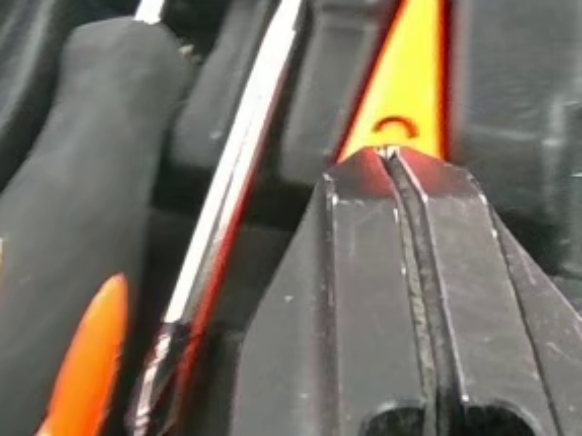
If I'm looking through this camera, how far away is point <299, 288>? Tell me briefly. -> It's 9.5 centimetres away.
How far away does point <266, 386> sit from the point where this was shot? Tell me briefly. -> Roughly 7.8 centimetres from the viewpoint.
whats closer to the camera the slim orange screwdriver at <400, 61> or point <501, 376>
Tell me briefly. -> Point <501, 376> is closest.
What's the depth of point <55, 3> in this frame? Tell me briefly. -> The camera is 11.8 centimetres from point <55, 3>.
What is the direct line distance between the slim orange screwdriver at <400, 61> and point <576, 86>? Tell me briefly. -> Somewhere around 2.4 centimetres.
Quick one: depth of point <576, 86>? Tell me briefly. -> Somewhere near 10.6 centimetres.
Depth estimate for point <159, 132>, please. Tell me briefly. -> About 10.9 centimetres.
